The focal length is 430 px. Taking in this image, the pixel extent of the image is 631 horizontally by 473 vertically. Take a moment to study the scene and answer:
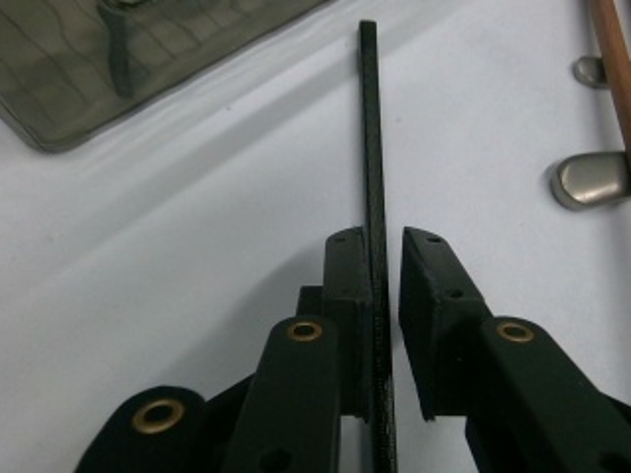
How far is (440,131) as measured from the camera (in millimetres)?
140

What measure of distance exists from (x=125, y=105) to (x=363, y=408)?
0.363 feet

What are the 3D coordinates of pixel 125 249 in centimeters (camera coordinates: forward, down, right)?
(12.0, 0.3, -5.1)

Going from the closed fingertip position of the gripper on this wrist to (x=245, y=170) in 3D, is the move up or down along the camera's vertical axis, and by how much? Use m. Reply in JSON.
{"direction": "up", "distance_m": 0.027}

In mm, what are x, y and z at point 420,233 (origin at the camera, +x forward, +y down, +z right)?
(94, -1, 24)

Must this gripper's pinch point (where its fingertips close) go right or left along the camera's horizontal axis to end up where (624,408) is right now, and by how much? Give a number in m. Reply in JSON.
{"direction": "right", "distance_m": 0.026}

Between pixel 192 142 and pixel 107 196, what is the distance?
2.9 centimetres

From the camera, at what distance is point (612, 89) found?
142 millimetres

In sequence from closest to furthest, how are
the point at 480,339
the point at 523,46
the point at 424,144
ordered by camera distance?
the point at 480,339
the point at 424,144
the point at 523,46

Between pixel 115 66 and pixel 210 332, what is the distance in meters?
0.08

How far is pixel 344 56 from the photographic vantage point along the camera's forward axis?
0.15 m

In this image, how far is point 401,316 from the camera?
3.68 inches

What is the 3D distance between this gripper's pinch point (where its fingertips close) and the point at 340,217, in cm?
2.1

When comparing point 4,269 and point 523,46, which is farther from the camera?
point 523,46

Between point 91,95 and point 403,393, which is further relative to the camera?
point 91,95

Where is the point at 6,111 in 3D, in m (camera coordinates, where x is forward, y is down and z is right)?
(0.111, -0.031, -0.076)

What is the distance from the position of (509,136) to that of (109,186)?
0.417 feet

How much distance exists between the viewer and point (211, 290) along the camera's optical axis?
11.6 centimetres

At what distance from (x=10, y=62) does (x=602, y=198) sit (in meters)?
0.16

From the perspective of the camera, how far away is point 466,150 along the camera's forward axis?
137 millimetres

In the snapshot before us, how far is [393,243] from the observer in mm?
113

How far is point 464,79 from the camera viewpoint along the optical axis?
15.0 cm

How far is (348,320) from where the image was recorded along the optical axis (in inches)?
2.90

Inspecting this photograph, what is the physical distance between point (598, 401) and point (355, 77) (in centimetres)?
12.4

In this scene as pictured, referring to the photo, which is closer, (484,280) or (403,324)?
(403,324)

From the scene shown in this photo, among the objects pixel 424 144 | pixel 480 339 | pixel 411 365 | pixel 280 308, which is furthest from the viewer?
pixel 424 144

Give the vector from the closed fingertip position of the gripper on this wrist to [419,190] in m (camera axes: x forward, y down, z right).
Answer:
(0.018, -0.022, 0.015)
